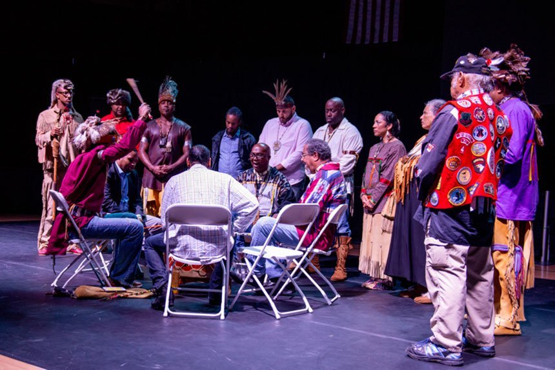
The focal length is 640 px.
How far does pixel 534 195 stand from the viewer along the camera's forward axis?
12.9 feet

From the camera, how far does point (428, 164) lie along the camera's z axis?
3195 mm

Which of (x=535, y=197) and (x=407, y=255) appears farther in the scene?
(x=407, y=255)

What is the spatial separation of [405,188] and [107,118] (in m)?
3.39

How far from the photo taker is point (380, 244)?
5285 mm

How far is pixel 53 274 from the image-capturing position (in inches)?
214

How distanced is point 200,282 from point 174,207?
1354 mm

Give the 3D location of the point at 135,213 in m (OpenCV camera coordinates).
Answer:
(-1.28, 0.25, 5.76)

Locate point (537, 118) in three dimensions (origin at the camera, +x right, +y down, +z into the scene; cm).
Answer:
(165, -42, 407)

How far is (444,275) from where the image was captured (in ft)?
10.6

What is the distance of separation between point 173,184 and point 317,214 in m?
1.00

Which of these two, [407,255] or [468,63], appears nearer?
[468,63]

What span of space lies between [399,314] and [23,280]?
297 cm

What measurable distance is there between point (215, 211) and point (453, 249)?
55.9 inches

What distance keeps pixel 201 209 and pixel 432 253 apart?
4.55 feet

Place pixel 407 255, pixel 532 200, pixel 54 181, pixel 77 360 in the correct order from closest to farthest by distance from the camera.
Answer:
pixel 77 360
pixel 532 200
pixel 407 255
pixel 54 181

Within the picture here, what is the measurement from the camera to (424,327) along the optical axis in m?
4.08

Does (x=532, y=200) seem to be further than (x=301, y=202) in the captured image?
No

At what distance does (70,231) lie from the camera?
4590 millimetres

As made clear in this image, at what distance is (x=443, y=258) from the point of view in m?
3.21

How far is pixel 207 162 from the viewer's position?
14.2 feet

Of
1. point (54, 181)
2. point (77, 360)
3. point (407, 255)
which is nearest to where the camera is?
point (77, 360)

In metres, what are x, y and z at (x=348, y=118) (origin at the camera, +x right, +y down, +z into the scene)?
(0.95, -0.89, 8.61)
